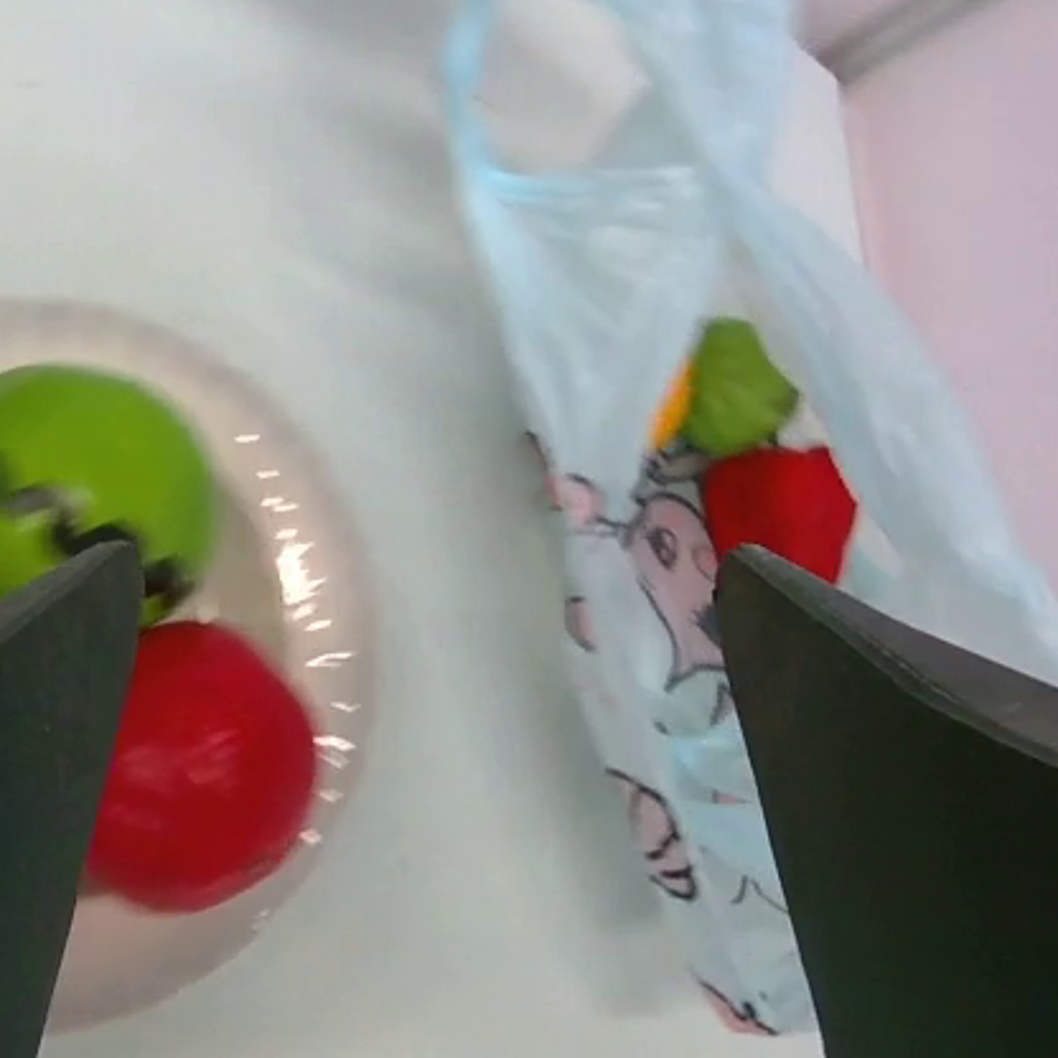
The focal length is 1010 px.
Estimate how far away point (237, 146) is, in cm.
41.4
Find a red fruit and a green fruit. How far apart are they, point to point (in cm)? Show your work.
Red fruit: pixel (779, 504), depth ≈ 52.1 cm
Green fruit: pixel (733, 382), depth ≈ 52.8 cm
Difference across the image ≈ 6.8 cm
Depth difference = 52.8 - 52.1 = 0.7 cm
Distance = √(difference across the image² + depth difference²) = √(6.8² + 0.7²) = 6.8 cm
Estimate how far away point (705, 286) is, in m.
0.317
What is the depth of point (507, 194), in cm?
31.7
